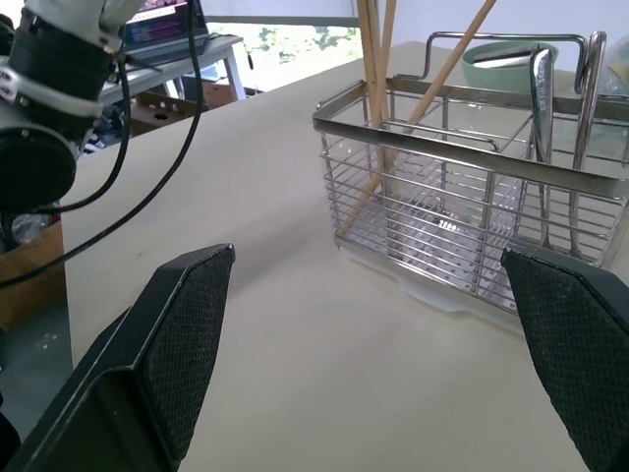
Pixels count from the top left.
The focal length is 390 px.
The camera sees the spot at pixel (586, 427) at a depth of 7.0 cm.
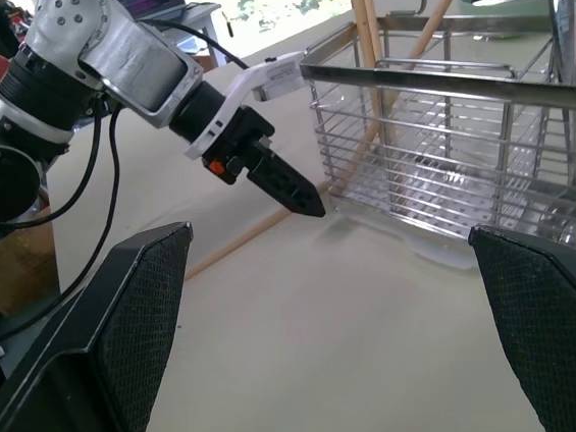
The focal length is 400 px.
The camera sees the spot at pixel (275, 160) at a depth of 32.6 cm.
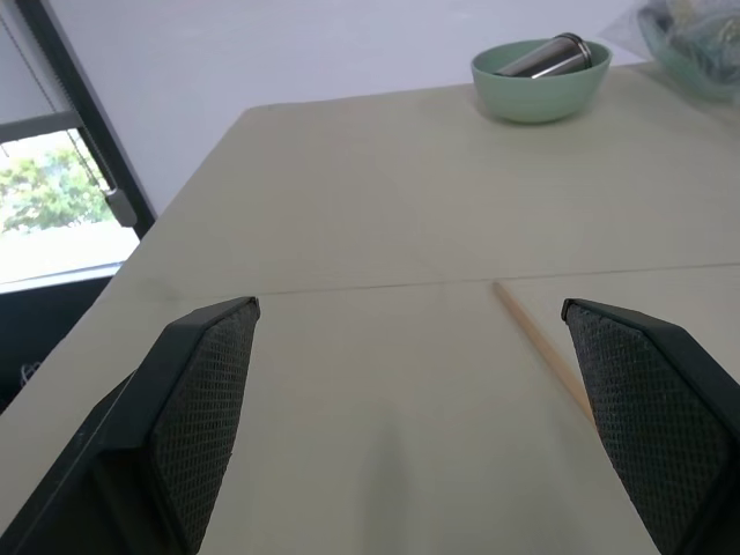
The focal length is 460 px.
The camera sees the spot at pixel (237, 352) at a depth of 8.9 cm.
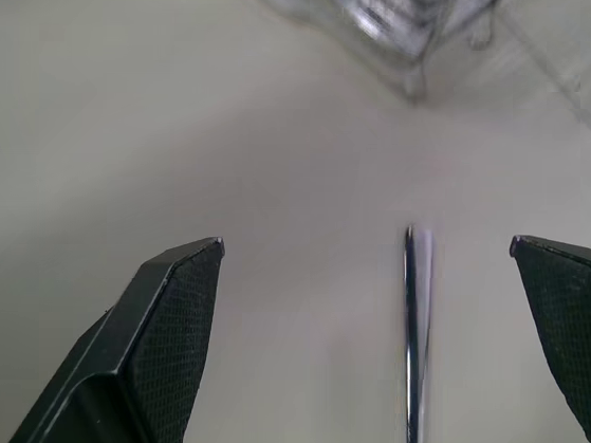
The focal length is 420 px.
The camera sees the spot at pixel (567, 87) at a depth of 24.3 cm.
